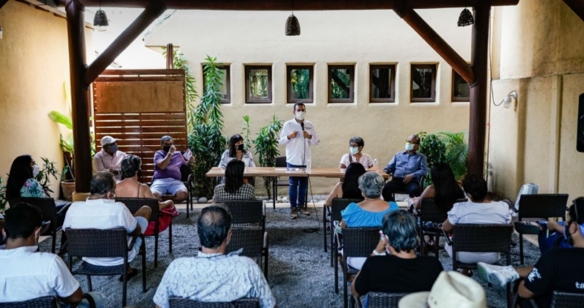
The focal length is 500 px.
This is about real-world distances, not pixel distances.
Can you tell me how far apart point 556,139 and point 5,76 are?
26.7ft

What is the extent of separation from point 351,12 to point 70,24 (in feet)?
16.9

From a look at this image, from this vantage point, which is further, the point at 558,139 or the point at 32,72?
the point at 32,72

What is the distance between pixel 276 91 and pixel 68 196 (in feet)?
14.5

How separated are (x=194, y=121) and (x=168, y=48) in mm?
1508

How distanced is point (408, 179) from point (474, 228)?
3276 millimetres

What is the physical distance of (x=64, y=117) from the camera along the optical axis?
9289 mm

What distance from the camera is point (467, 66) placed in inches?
290

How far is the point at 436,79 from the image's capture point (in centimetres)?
1004

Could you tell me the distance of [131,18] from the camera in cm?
1231

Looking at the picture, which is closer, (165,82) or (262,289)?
(262,289)

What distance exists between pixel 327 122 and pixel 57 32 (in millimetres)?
5519

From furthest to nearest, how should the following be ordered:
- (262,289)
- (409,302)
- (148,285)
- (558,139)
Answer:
(558,139), (148,285), (262,289), (409,302)

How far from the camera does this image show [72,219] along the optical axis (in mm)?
4059

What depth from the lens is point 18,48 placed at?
805 centimetres

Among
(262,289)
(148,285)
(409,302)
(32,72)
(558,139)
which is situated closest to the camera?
(409,302)

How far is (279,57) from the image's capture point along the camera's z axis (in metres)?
9.88

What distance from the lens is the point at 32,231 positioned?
9.50ft

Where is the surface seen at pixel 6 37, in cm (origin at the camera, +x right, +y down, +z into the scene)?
(-441, -180, 768)

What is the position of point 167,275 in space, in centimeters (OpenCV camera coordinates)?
(-65, 64, 261)

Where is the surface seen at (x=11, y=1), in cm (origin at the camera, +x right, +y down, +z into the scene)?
(-440, -240, 779)

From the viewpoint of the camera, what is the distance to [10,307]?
2584 mm

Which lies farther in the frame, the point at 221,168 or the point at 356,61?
the point at 356,61
